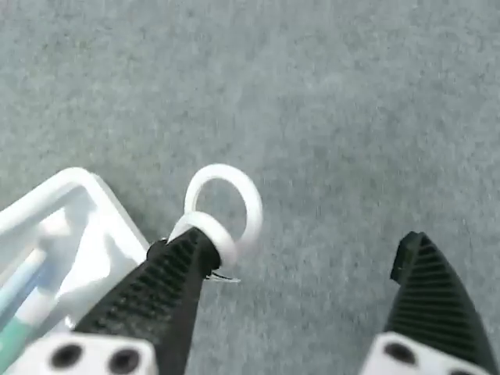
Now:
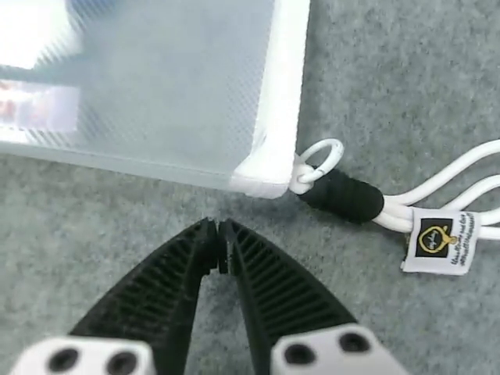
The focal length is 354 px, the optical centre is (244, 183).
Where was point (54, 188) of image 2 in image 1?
out of view
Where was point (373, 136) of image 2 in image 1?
[240, 361]
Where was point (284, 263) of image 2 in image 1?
on the gripper
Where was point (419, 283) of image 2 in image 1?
out of view
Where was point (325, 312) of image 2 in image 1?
on the gripper
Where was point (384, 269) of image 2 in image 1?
out of view
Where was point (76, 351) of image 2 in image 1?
on the gripper
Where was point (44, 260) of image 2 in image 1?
out of view
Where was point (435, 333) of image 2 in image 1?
out of view
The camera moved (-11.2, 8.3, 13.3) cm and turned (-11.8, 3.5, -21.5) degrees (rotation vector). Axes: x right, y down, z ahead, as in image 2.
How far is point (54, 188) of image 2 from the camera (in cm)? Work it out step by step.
In image 1: out of view, so can't triangulate
Depth by eye ≈ 12.7 cm
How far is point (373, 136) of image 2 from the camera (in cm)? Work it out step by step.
In image 1: (240, 361)
Lens distortion: small
Without the rotation = (240, 361) rotated by (11.8, -3.5, 21.5) degrees = (172, 263)
Shift in x = 172 - 373 = -201 px
Pixels from centre = 172 - 244 = -72 px
Depth = (focal length × move right - pixels from centre × move ahead) / shift = (354 × (-11.2) - (-72) × 13.3) / (-201) = (-3964.8 - (-957.6)) / (-201) = -3007.2 / (-201) = 15.0 cm
